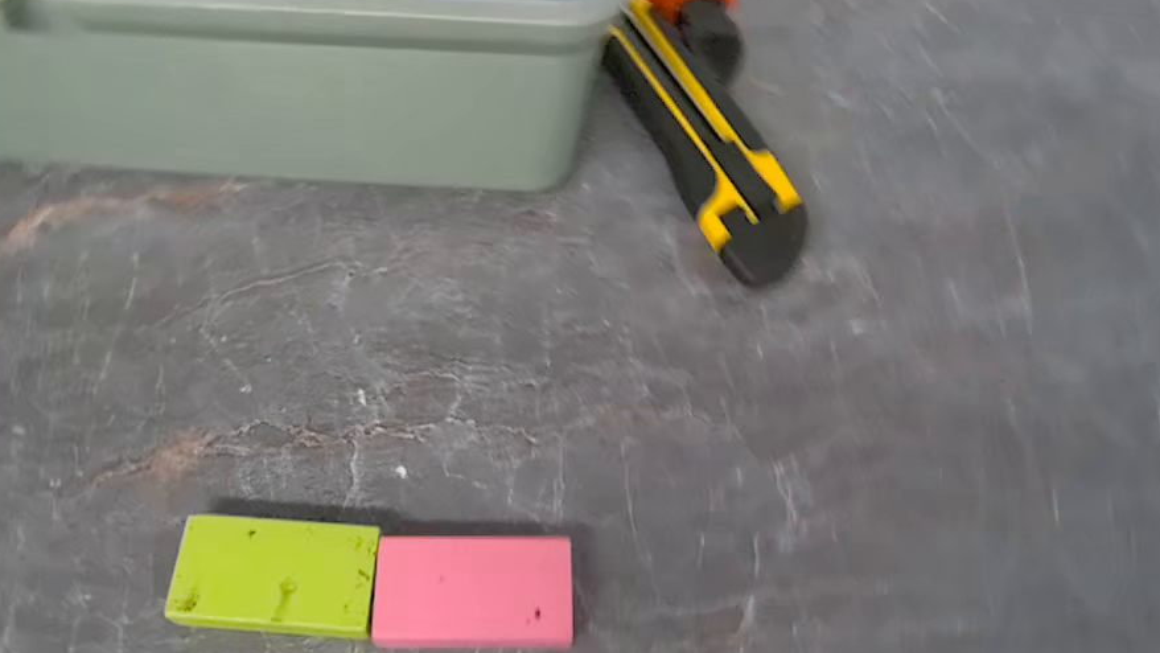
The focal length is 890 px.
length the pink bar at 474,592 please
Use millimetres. 61 millimeters
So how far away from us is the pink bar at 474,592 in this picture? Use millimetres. 271 millimeters
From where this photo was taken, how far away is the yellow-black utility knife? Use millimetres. 355 millimeters
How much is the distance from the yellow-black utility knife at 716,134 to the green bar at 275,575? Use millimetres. 222 millimeters
